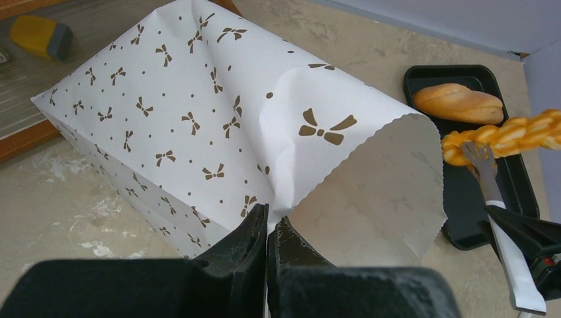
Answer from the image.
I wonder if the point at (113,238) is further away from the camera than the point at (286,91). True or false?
true
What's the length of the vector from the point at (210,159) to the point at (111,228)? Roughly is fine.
Roughly 24 cm.
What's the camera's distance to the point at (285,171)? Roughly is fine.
It's roughly 13 cm from the lens.
